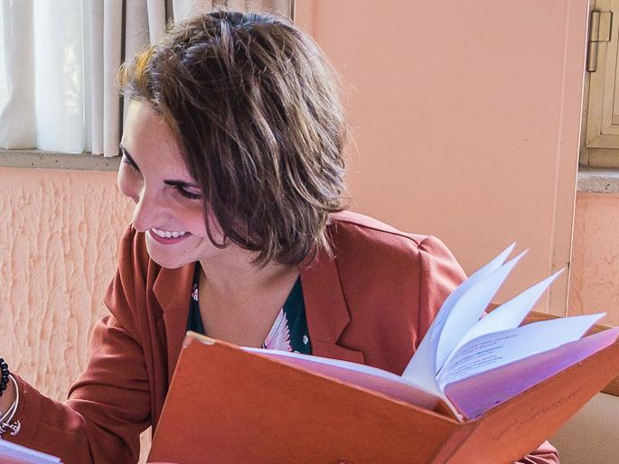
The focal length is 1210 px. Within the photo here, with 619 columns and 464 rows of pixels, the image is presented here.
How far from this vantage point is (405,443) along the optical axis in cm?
103

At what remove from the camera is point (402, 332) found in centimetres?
150

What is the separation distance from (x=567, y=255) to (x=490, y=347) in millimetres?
1072

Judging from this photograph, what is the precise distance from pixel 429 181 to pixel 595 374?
1.04 m

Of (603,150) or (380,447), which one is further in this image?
(603,150)

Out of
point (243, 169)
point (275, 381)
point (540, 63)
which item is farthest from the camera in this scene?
point (540, 63)

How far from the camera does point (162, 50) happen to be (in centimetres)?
149

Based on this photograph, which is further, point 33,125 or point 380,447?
point 33,125

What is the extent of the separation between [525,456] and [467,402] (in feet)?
0.84

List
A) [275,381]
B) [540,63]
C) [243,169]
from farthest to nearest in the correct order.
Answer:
[540,63] → [243,169] → [275,381]

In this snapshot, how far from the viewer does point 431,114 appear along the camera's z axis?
7.04ft

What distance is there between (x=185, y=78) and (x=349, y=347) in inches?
15.1

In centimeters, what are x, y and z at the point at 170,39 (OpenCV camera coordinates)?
(-18, -24, 152)

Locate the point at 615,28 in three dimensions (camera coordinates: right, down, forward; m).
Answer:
(0.56, -0.38, 2.37)

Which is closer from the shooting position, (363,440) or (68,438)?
(363,440)

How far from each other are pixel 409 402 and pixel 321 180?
1.62 feet

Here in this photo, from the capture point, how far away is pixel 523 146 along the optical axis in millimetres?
2136

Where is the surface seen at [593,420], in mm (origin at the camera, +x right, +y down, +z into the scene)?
(338, 229, 1518)

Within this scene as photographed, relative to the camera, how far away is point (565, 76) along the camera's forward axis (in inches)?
83.3

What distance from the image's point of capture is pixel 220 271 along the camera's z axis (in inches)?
61.9

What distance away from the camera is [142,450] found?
2.37 metres

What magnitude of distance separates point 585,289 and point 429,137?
0.42 meters

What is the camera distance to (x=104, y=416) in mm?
1577
